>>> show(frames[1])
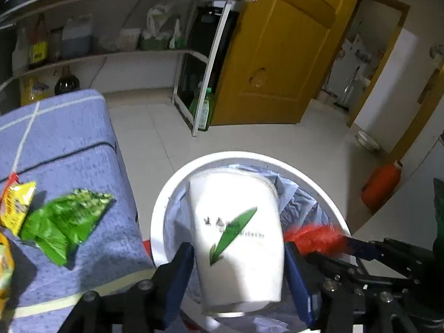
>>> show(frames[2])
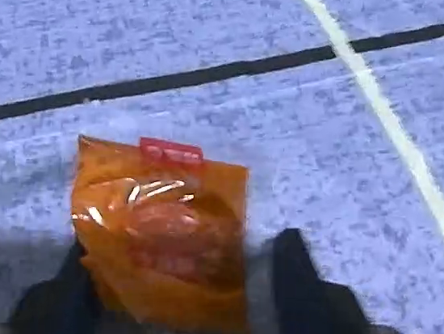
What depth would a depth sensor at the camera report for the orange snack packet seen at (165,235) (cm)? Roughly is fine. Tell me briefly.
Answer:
Around 12 cm.
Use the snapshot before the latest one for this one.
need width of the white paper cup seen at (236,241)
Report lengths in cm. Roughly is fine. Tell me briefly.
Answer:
Somewhere near 5 cm.
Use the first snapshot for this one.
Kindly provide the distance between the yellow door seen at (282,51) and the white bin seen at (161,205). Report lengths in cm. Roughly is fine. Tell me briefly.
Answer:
110 cm or so.
